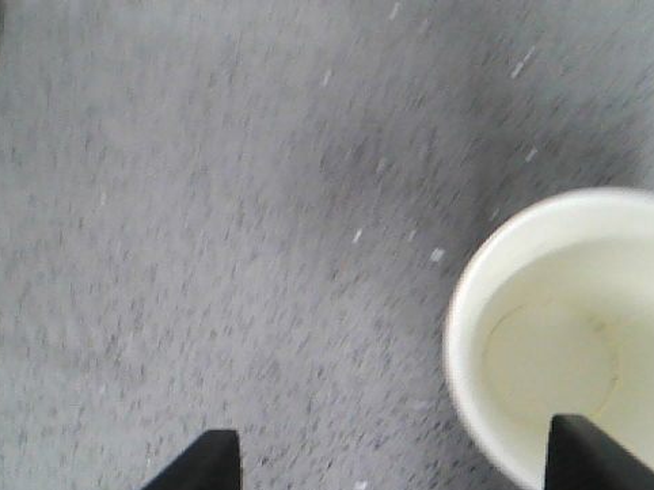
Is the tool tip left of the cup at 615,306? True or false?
true
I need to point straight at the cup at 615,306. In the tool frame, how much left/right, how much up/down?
The in-plane displacement from the gripper axis to the cup at 615,306 amounts to 94 mm to the right and 33 mm down.
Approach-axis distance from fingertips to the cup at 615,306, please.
The gripper's remaining advance to be level with the cup at 615,306 is 152 mm.
